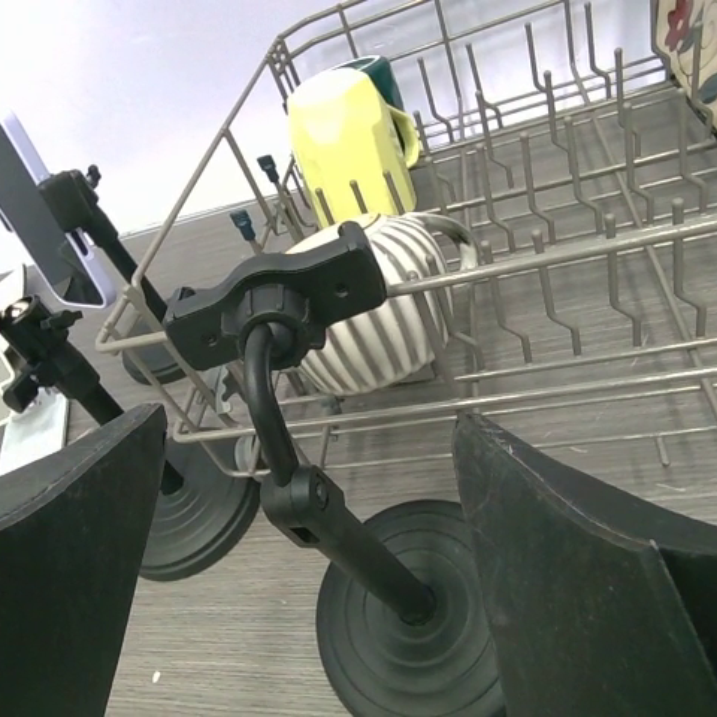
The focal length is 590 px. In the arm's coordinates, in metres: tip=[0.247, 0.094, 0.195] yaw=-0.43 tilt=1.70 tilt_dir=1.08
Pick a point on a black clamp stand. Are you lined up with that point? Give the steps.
Black clamp stand: pixel (206, 508)
Going straight down, the gripper lands at: (459, 661)
Error right in the picture ≈ -0.140 m
Error up in the picture ≈ 0.109 m
Picture right, in the arm's axes = (cos(yaw), sin(yaw)) = (cos(-0.43), sin(-0.43)) = (0.909, -0.417)
Picture up, in the arm's axes = (-sin(yaw), cos(yaw)) = (0.417, 0.909)
Move = error right · picture right + error up · picture up = -0.140 · (0.909, -0.417) + 0.109 · (0.417, 0.909) = (-0.082, 0.157) m
New position = tip + move = (0.247, 0.094) + (-0.082, 0.157) = (0.165, 0.251) m
Length of the move = √((-0.082)² + 0.157²) = 0.177 m
Lined up (within 0.02 m)? 0.177 ≥ 0.02, so no
